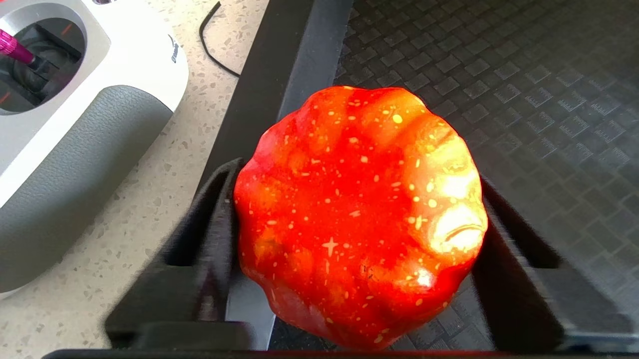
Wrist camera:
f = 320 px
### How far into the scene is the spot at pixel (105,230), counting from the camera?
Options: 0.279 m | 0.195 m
0.195 m

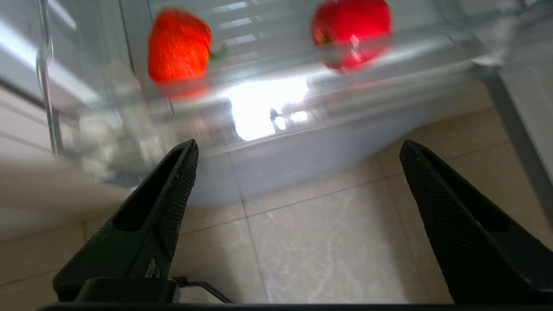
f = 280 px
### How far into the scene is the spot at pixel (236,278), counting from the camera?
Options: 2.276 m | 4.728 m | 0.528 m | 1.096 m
1.096 m

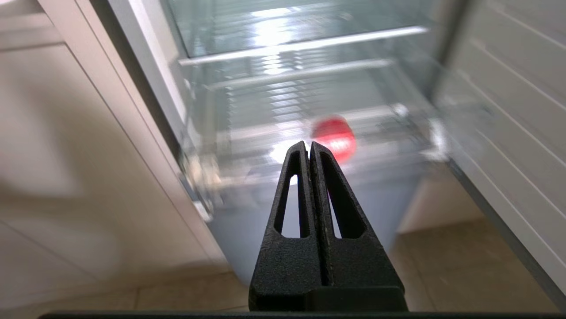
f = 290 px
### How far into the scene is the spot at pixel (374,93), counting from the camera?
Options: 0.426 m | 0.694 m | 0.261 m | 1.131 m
0.694 m

